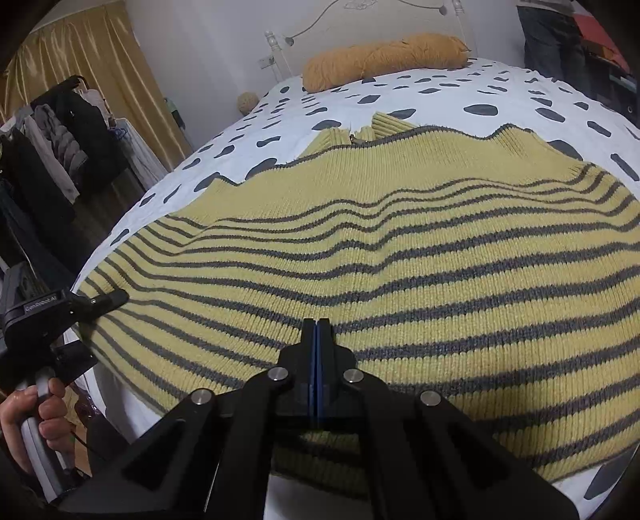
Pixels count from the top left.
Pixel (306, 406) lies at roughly 71 mm from the camera.
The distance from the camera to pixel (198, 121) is 1726 mm.
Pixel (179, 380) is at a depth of 109 mm.
